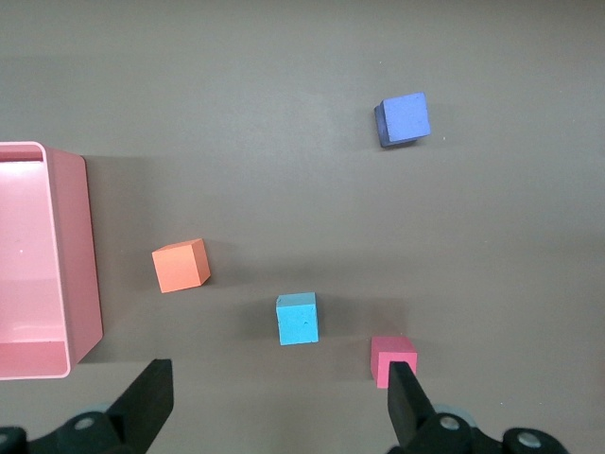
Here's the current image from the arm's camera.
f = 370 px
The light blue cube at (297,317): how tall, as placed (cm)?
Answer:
6.4
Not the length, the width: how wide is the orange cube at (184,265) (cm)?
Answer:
7.6
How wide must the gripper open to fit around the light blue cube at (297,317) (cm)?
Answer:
5.7
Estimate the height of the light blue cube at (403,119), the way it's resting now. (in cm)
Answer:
6.1
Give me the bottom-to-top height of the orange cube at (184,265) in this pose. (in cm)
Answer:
6.2
